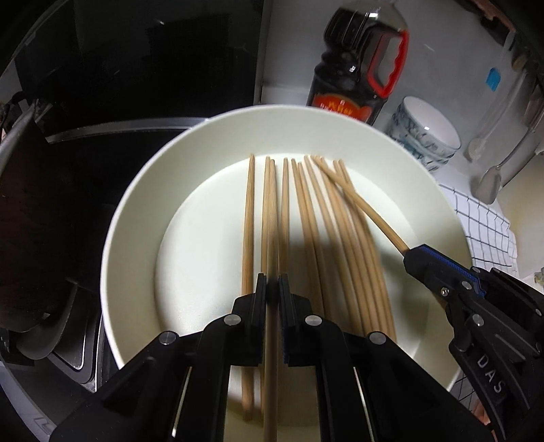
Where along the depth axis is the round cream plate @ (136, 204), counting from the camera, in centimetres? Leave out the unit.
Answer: 12.0
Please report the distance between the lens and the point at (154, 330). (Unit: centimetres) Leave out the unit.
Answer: 11.8
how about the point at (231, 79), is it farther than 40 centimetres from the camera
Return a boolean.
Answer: False
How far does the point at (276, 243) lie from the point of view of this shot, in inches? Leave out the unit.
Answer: 6.5
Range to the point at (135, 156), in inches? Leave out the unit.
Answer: 9.1
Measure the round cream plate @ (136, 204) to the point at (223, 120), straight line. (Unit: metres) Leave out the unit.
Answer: 0.099
